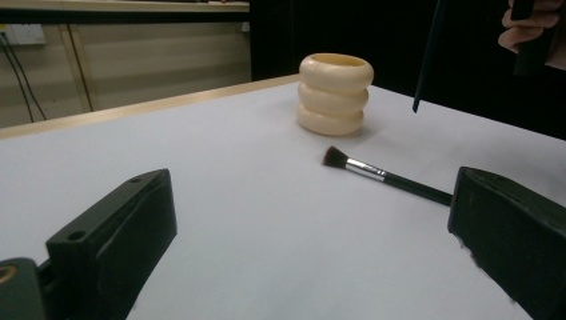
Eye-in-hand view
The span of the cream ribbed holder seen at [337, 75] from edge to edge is 9.6 cm.
